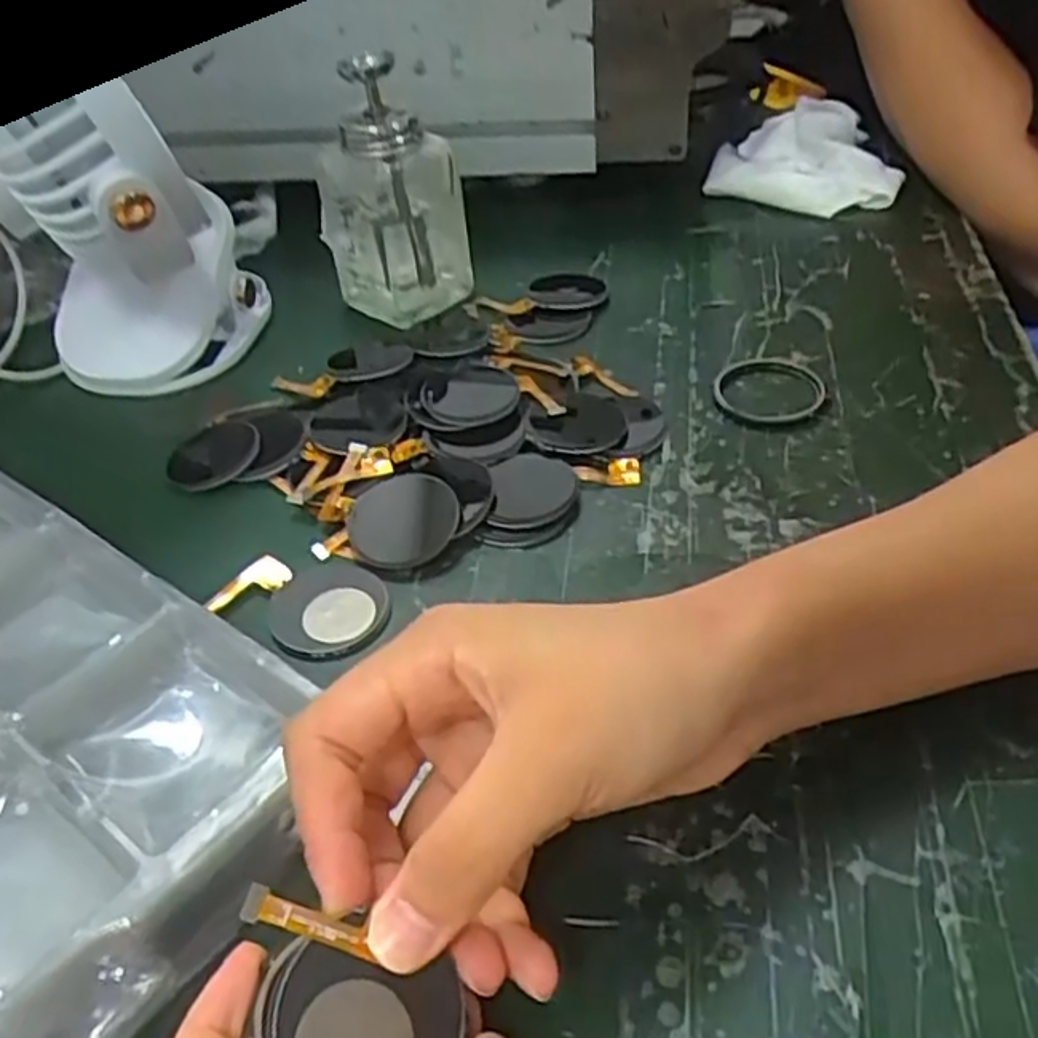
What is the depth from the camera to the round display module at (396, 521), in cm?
34.9
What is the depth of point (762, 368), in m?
0.40
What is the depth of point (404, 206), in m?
0.43
